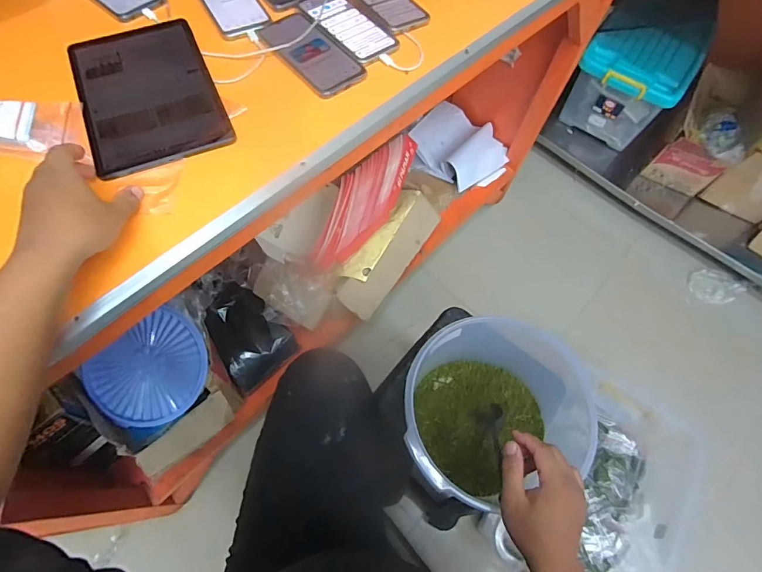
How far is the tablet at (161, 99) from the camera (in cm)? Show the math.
Edge pixels: (82, 115), (215, 83)
Actual size across the line of sight ~ 17.8 cm
Size in pixels = sqrt((215 - 82)**2 + (115 - 83)**2) = 137 px
Focal length ~ 400 px
Depth = focal length * actual size / size in pixels = 400 * 17.8 / 137 = 52.0 cm
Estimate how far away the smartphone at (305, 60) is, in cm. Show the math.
Edge pixels: (277, 20), (349, 87)
Actual size across the line of sight ~ 14.2 cm
Size in pixels = sqrt((349 - 277)**2 + (87 - 20)**2) = 98 px
Depth = focal length * actual size / size in pixels = 400 * 14.2 / 98 = 58.0 cm
